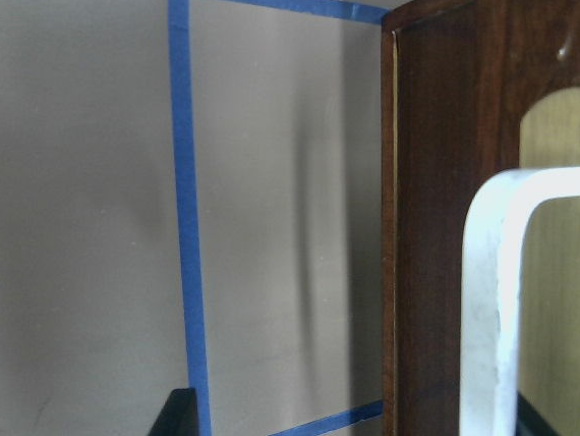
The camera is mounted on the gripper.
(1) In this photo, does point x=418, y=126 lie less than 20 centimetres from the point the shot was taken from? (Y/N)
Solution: N
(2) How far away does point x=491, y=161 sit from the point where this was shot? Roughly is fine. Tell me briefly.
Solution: Maybe 18 centimetres.
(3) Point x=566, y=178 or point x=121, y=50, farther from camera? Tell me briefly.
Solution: Probably point x=121, y=50.
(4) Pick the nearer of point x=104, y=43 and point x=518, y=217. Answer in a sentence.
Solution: It's point x=518, y=217.
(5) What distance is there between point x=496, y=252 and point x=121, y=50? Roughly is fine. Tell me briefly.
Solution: ~18 centimetres
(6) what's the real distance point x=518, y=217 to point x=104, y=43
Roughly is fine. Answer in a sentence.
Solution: I get 19 centimetres.
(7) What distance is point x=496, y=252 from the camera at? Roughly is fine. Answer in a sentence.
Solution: Its depth is about 12 centimetres.
